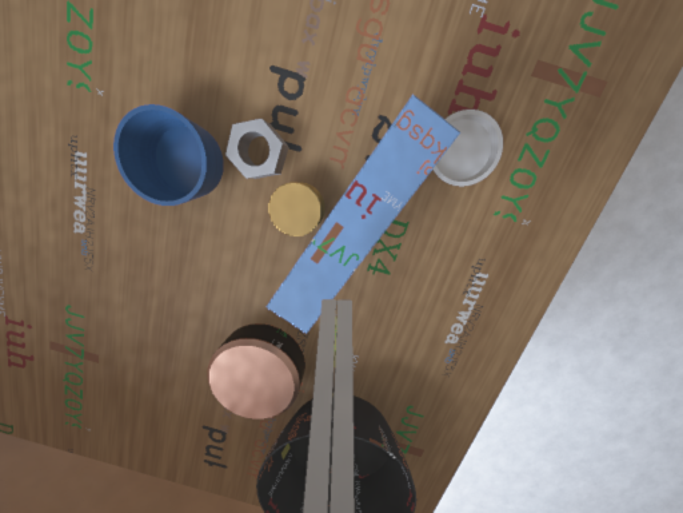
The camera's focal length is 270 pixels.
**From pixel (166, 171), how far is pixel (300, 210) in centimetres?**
12 cm.

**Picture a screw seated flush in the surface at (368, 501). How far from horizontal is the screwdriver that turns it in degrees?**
16 degrees.

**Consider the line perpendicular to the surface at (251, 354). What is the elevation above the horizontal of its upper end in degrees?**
90 degrees.

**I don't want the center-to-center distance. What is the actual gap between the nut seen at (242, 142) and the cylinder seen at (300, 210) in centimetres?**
1 cm.

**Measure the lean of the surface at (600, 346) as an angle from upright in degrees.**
90 degrees.

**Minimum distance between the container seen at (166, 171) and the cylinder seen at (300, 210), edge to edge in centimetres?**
5 cm.

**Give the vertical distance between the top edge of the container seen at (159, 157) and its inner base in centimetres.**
3 cm.

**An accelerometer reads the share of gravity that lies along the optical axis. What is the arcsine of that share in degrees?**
74 degrees.

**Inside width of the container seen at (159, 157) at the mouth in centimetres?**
6 cm.

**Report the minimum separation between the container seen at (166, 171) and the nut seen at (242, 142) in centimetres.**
1 cm.

